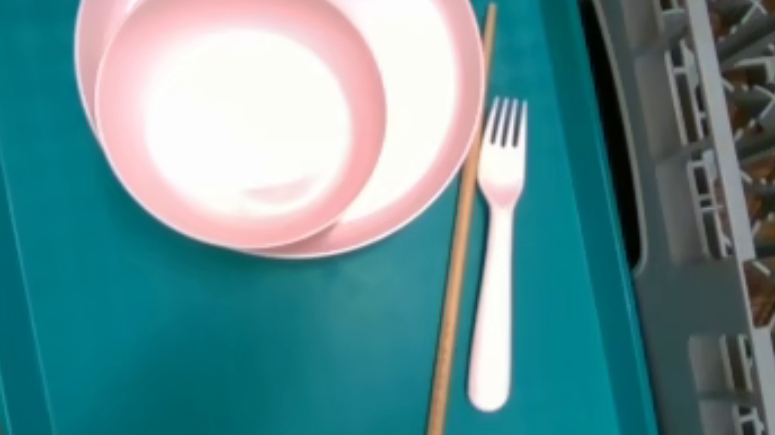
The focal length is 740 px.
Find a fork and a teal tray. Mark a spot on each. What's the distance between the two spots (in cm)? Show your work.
Fork: pixel (505, 149), depth ≈ 38.0 cm
Teal tray: pixel (215, 373), depth ≈ 34.7 cm
Gap in the image plane ≈ 17.8 cm
Depth gap = 38.0 - 34.7 = 3.3 cm
Distance = √(gap in the image plane² + depth gap²) = √(17.8² + 3.3²) = 18.1 cm
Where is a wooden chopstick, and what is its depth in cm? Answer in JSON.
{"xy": [490, 28], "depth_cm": 38.7}
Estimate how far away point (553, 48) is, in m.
0.392
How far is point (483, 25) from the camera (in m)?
0.388
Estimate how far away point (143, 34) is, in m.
0.333
